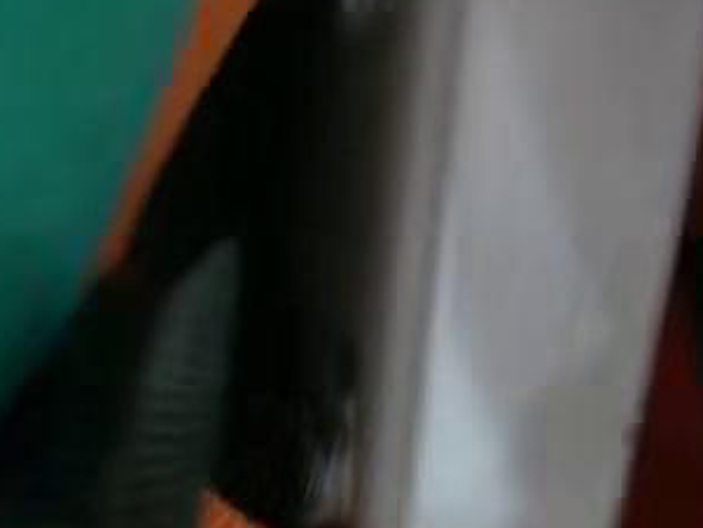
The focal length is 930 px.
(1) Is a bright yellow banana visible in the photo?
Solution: No, there is no banana visible in the photo.
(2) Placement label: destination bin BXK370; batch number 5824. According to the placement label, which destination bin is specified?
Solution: Bin BXK370
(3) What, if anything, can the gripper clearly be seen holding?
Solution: The gripper cannot clearly be seen holding anything in this blurred view.
(4) Please tell me the depth of pixel <398, 424> as seen from the camera. Round it.
Solution: Somewhere near 8 cm.
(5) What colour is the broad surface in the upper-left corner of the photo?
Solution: The broad surface in the upper-left corner is teal green.
